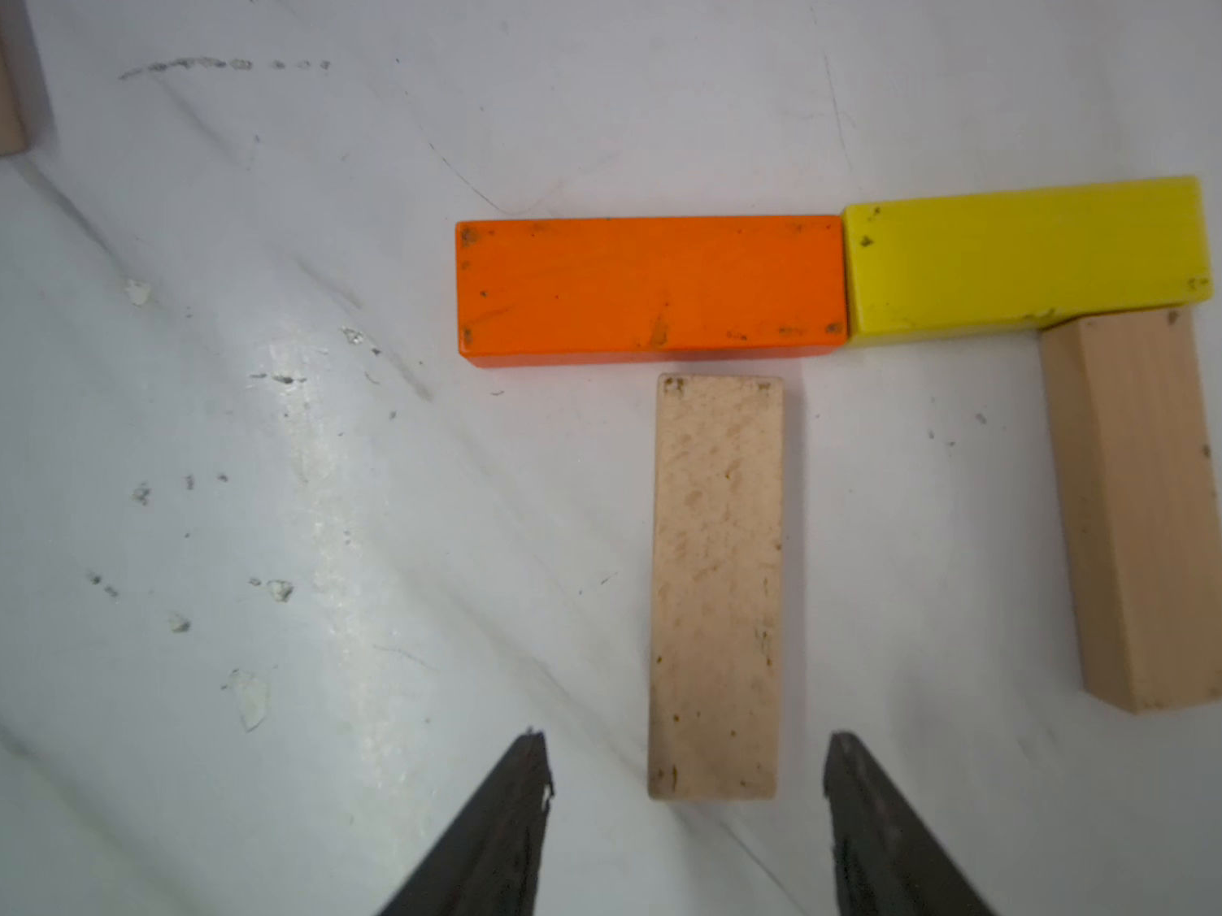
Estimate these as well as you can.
The true width of the plain wooden beige block @ (719, 414) is 2.9 cm.
From one end to the other, the orange plank is roughly 8.8 cm.
The camera sees the plain wooden beige block @ (719, 414) at a depth of 12.5 cm.
